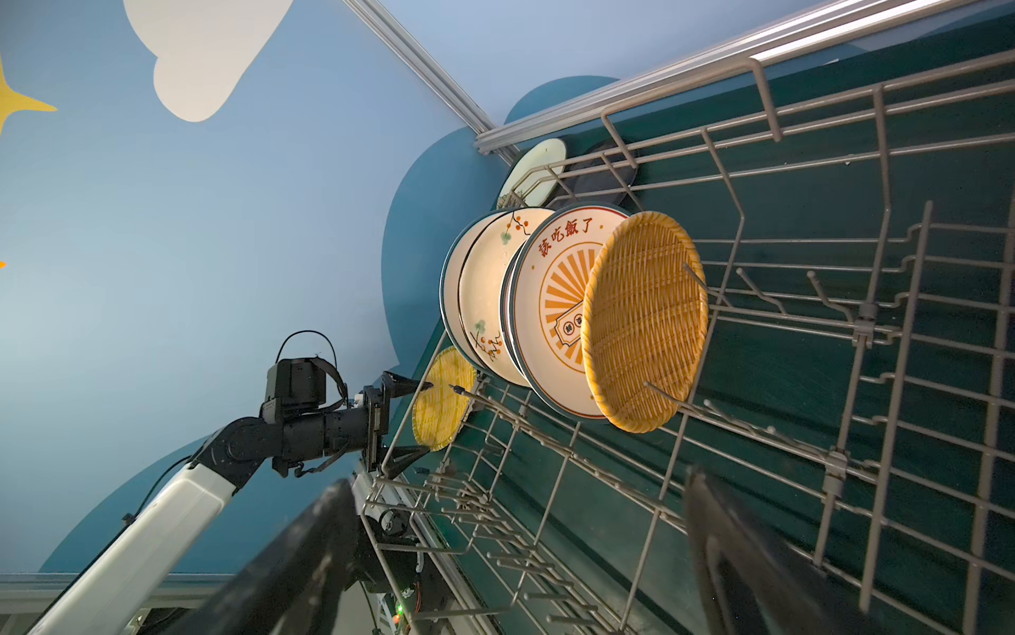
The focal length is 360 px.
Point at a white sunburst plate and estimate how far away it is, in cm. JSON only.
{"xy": [544, 292], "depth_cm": 34.2}
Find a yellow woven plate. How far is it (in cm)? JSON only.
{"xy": [646, 302], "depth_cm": 31.6}
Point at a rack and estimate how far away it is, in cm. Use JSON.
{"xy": [907, 320], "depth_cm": 23.1}
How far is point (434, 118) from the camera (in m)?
0.81
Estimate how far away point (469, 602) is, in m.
0.45
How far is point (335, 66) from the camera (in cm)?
68.0
